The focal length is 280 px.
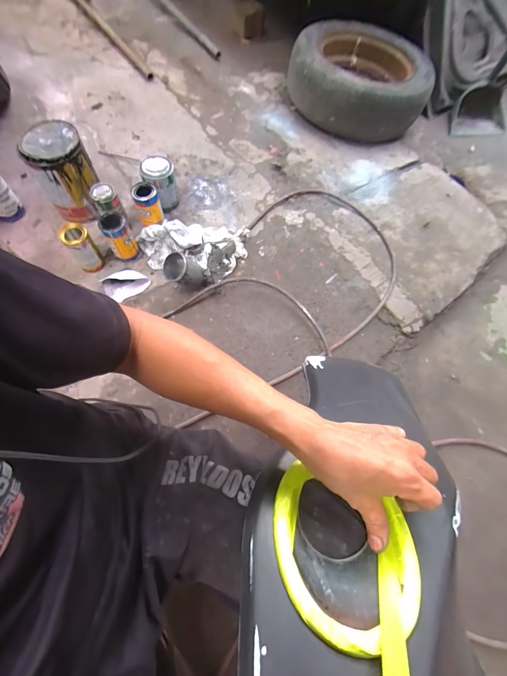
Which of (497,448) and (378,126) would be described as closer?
(497,448)

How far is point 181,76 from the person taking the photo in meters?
1.256

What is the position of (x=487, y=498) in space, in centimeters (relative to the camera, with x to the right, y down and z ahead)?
(61.8, 42.5, 75.1)

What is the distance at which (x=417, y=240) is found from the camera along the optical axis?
99.1cm

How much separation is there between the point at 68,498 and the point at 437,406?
918 mm

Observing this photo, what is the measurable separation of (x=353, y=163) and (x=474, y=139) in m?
0.708

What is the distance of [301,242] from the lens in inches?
37.83

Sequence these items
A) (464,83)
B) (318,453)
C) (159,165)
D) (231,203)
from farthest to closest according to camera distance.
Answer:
(464,83) > (231,203) > (159,165) > (318,453)

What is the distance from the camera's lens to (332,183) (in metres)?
1.064

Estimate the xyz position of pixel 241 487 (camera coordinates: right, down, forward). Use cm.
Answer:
(-1.5, 18.4, 34.9)

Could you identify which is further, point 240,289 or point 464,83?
point 464,83

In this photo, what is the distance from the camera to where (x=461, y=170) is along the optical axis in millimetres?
1258

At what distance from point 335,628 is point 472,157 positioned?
5.787 ft

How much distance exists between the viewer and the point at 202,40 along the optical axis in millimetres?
1325

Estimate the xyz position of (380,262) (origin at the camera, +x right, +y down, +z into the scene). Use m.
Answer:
(0.422, -0.250, 0.946)

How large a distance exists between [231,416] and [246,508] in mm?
114

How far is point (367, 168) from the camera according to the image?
113.4 centimetres

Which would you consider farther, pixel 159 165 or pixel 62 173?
pixel 159 165

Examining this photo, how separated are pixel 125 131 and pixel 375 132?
0.979m

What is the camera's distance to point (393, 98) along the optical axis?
1039 mm

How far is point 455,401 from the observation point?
84.2 centimetres

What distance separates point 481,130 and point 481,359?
1219 millimetres

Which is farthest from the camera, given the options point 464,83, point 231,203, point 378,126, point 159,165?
point 464,83
